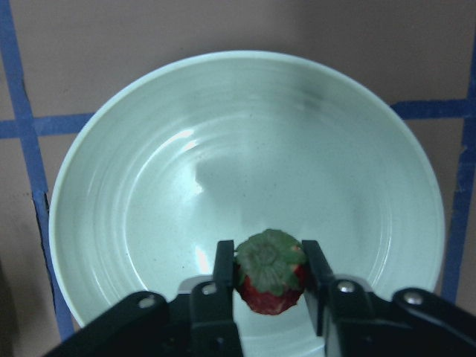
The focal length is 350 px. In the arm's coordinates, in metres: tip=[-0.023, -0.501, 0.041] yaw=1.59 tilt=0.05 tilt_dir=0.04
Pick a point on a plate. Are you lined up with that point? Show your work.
Plate: pixel (233, 144)
Going straight down, the gripper lands at: (269, 261)
Error right in the picture ≈ -0.017 m
Error up in the picture ≈ 0.049 m
Picture right, in the arm's axes = (cos(yaw), sin(yaw)) = (cos(1.59), sin(1.59)) = (-0.019, 1.000)
Picture up, in the arm's axes = (-sin(yaw), cos(yaw)) = (-1.000, -0.019)
Move = error right × picture right + error up × picture up = -0.017 × (-0.019, 1.000) + 0.049 × (-1.000, -0.019) = (-0.049, -0.018) m
Goal = tip + move = (-0.023, -0.501) + (-0.049, -0.018) = (-0.072, -0.519) m
Distance to move = √((-0.049)² + (-0.018)²) = 0.052 m
Lined up (within 0.02 m)? 0.052 ≥ 0.02, so no
